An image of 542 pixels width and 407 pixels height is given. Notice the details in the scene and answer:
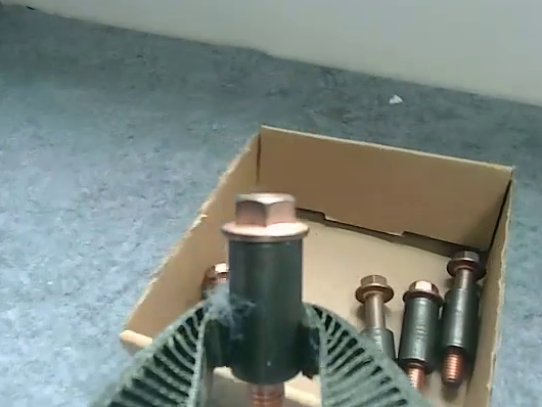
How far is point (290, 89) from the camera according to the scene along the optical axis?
41.3 centimetres

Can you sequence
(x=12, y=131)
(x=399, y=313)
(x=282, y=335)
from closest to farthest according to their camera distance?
(x=282, y=335) < (x=399, y=313) < (x=12, y=131)

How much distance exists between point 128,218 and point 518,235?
0.253 meters

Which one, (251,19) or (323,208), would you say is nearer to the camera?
(323,208)

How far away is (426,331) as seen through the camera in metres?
0.219

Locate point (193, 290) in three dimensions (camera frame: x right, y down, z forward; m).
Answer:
(-0.042, 0.048, 0.253)

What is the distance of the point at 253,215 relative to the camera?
0.106m

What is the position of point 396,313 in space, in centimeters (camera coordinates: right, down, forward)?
(6.8, 5.9, 24.5)

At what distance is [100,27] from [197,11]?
5.43 inches

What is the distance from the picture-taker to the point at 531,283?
25.0 centimetres

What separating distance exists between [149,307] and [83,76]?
331 mm

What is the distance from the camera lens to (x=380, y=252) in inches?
10.80

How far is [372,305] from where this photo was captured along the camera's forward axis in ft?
0.767

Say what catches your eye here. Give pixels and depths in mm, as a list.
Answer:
- copper bolt (265,214): 104 mm

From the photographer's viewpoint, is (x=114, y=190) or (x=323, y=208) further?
(x=114, y=190)

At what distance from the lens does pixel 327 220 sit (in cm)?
29.3

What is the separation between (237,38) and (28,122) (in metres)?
0.209

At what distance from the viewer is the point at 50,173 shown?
0.366 m
